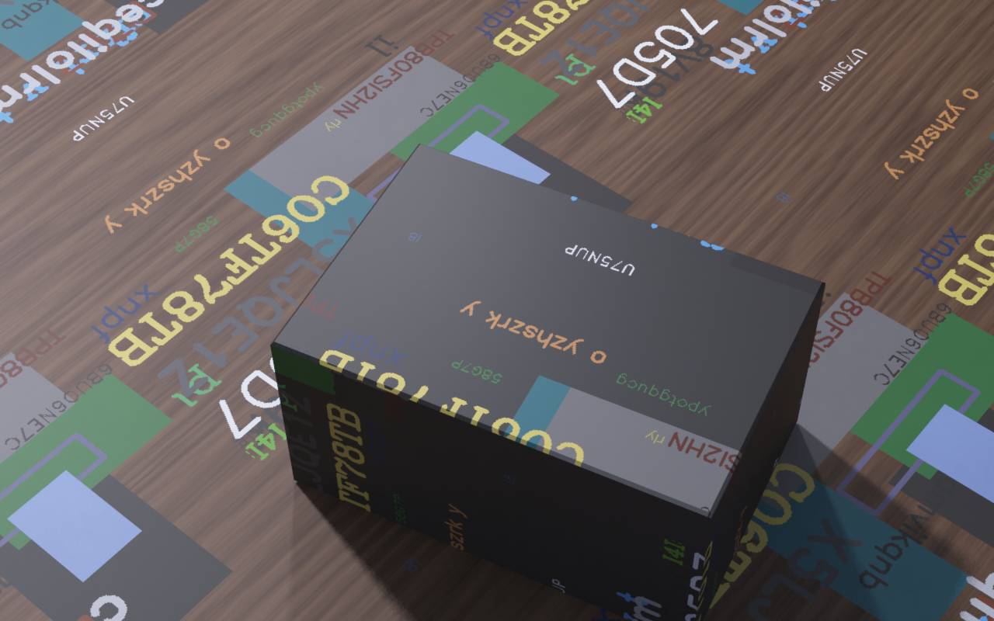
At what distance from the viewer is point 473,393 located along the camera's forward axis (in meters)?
0.410

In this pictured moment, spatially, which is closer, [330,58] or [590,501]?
[590,501]

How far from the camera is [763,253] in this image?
51.8cm

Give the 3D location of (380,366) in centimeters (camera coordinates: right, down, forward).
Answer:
(-2.8, 1.3, 41.6)

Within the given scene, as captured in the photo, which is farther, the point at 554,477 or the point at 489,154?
the point at 489,154

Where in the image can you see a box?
(547, 384)

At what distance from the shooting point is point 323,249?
1.710 feet

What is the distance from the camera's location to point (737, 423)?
40.3 cm

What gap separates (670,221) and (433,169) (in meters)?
0.099

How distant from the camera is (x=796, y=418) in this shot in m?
0.472

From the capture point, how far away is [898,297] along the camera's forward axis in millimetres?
506

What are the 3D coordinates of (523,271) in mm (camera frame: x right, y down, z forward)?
(7, -10, 435)

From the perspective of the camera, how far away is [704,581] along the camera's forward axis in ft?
1.357

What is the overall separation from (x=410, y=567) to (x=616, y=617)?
0.181ft

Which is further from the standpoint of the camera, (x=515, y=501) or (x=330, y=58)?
(x=330, y=58)

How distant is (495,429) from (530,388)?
0.57 inches

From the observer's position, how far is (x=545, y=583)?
1.454 ft
